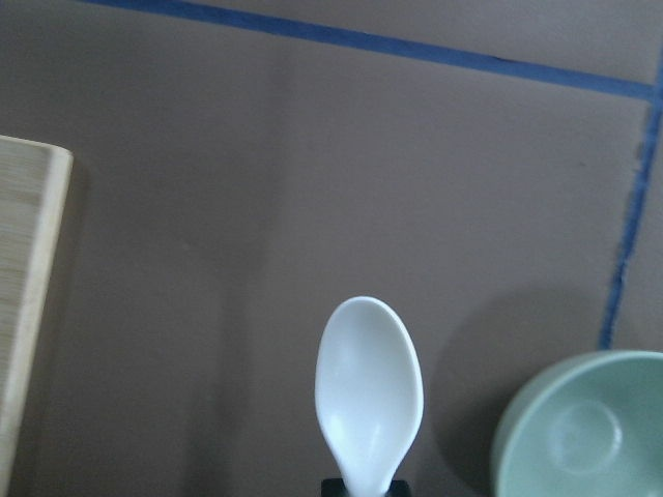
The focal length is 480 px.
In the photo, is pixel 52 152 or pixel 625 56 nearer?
pixel 52 152

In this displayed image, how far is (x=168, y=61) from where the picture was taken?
28.2cm

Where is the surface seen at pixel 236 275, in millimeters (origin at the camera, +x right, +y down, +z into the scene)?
(-57, 15, 287)

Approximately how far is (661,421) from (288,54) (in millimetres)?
304

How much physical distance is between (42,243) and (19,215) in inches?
0.76

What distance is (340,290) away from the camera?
11.40 inches

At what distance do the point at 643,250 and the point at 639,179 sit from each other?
4.3 centimetres

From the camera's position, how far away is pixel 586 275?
29.3cm

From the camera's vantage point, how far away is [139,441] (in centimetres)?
28.8

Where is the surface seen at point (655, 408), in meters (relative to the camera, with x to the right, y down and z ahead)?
(0.186, 0.090, 0.275)

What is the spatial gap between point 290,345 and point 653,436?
0.219 metres

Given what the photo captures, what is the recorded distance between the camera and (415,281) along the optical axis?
29.1cm

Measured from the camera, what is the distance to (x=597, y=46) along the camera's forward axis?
288 millimetres

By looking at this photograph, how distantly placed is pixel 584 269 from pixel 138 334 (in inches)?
10.69

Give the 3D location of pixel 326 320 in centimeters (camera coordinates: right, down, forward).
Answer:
(-0.3, 4.2, 29.0)

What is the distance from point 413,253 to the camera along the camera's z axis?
0.290m

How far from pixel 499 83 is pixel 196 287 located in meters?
0.218

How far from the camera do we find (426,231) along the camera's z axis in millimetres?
290

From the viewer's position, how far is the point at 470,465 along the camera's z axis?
0.966 ft
